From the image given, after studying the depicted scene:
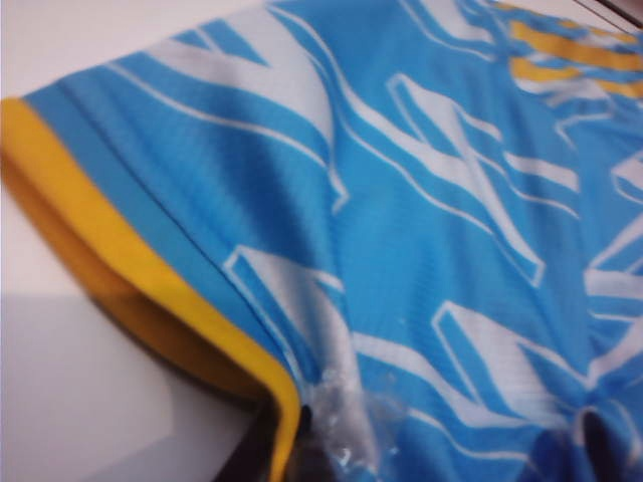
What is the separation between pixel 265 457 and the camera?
0.08m

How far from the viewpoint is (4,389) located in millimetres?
89

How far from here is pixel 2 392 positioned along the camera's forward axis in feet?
0.29

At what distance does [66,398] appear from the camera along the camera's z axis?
3.69 inches

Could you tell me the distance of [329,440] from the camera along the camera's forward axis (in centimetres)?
12.1

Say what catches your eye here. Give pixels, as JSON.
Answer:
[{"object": "yellow hem", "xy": [122, 272]}]

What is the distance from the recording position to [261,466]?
0.08m
